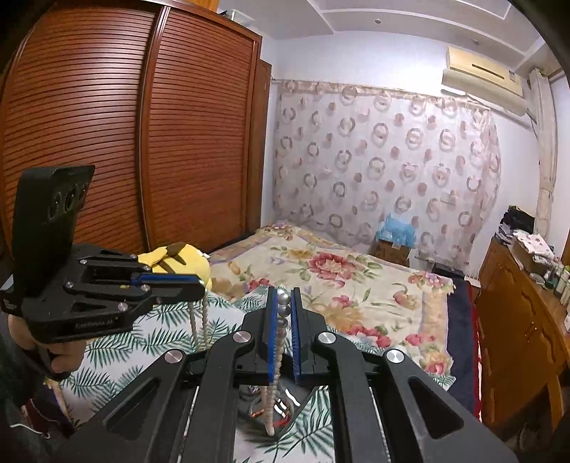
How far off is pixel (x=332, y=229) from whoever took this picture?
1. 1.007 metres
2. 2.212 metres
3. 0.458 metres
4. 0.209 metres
2.

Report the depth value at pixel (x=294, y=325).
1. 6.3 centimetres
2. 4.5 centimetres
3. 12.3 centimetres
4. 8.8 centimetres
4.

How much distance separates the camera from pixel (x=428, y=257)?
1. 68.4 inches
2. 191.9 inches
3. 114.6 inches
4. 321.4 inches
1.

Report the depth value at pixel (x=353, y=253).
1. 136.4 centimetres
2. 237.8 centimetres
1.

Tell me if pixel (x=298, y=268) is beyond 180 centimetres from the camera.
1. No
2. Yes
1.

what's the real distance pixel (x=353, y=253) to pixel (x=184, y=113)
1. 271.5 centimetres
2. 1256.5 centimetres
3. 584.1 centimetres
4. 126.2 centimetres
4.

